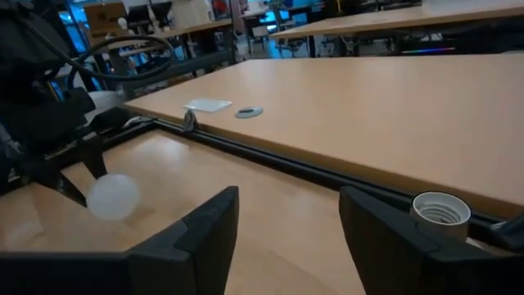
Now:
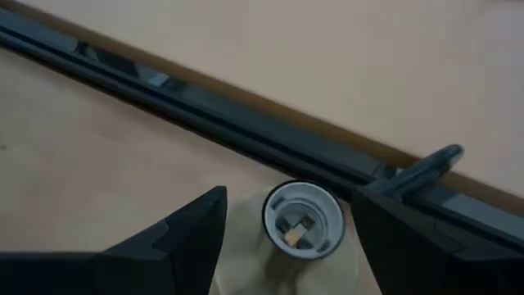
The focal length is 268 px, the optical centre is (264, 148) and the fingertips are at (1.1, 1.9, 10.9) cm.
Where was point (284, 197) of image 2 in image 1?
[423, 203]
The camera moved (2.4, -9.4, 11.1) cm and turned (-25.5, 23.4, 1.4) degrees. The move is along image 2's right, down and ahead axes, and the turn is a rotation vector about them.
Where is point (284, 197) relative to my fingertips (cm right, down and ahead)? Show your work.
Match in image 1: (423, 203)
Lens distortion: small
Corrected for the turn = (423, 203) rotated by (25.5, -23.4, -1.4) degrees = (298, 79)
Shift in y = 79 − 197 = -118 px
Pixels from centre = 79 − 148 = -69 px
Depth = (focal length × move down − pixels from centre × move ahead) / shift = (268 × (-9.4) − (-69) × 11.1) / (-118) = (-2519.2 − (-765.9)) / (-118) = -1753.3 / (-118) = 14.9 cm
Right of the camera = (x − centre x) × depth / focal length = (284 − 264) × 14.9 / 268 = 1.1 cm
Down from the camera = (y − centre y) × depth / focal length = (197 − 148) × 14.9 / 268 = 2.7 cm
Offset = (right, down, depth) − fingertips = (1.1, 2.7, 14.9) − (1.1, 1.9, 10.9) = (0.0, 0.8, 4.0) cm
If I closed now, would that point be between the fingertips? no
